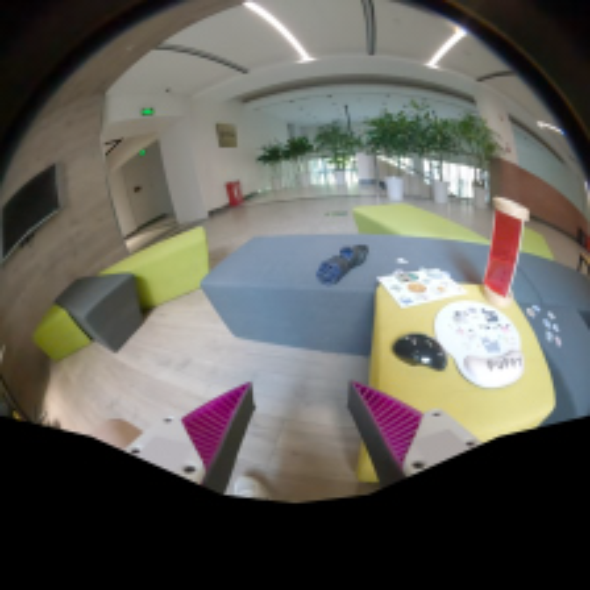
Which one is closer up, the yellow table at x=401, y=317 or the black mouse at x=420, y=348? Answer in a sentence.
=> In this photo, of the yellow table at x=401, y=317 and the black mouse at x=420, y=348, the one closer to the camera is the black mouse.
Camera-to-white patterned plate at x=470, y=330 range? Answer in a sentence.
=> The image puts the white patterned plate at x=470, y=330 at a depth of 359 mm.
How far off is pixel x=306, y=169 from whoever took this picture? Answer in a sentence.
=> In this image, the depth of pixel x=306, y=169 is roughly 5725 mm.
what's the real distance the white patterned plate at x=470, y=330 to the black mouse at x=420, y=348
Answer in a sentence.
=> The distance separating the white patterned plate at x=470, y=330 and the black mouse at x=420, y=348 is roughly 151 mm.
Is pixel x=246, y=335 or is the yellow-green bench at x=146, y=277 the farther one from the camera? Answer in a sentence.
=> Ranking pixel x=246, y=335 and the yellow-green bench at x=146, y=277 by depth, the farther comes out as the yellow-green bench at x=146, y=277.
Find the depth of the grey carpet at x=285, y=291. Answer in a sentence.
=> The image puts the grey carpet at x=285, y=291 at a depth of 738 mm.
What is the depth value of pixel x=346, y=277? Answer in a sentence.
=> Measured from the camera, pixel x=346, y=277 is 703 mm away.
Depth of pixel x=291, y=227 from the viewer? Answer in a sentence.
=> Seen from the camera, pixel x=291, y=227 lies at a depth of 2685 mm.
